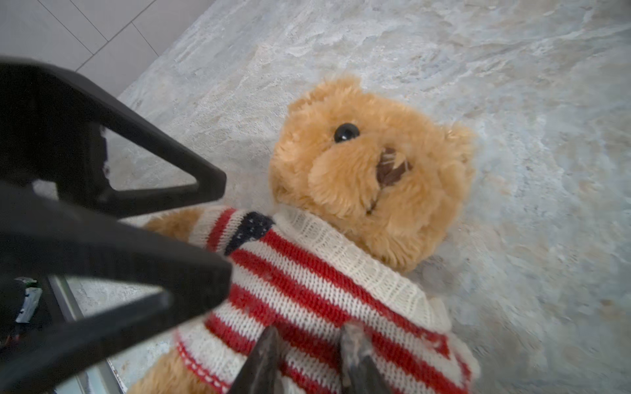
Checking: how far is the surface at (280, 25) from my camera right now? roughly 37.3 cm
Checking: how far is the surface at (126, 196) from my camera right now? roughly 11.3 cm
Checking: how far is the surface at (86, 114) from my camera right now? roughly 9.3 cm
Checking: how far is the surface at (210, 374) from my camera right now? roughly 8.9 cm
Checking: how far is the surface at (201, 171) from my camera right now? roughly 11.5 cm
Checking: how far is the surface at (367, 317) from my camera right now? roughly 9.5 cm
